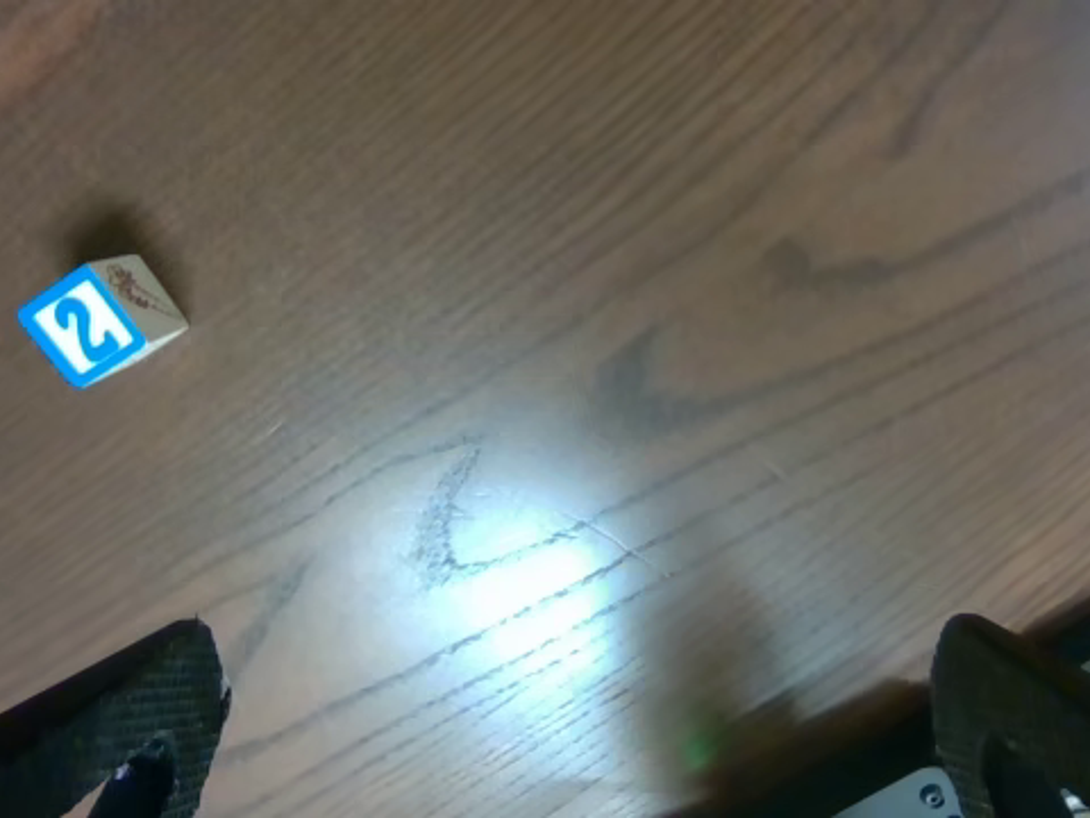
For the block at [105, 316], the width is 41 mm.
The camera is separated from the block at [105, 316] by 225 mm.
